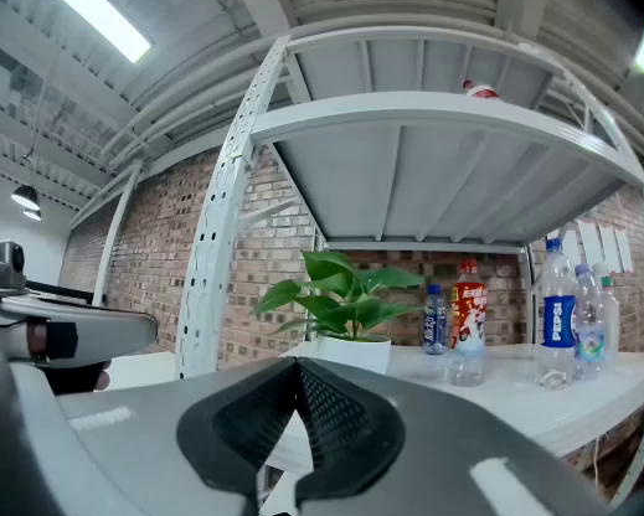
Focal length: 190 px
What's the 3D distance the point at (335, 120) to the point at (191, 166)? roughly 168.5 centimeters
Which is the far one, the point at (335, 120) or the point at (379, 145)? the point at (379, 145)
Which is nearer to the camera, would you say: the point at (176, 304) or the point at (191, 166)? the point at (176, 304)
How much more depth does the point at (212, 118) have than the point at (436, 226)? roughly 96.4 centimeters
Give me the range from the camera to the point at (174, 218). roughly 117.7 centimeters
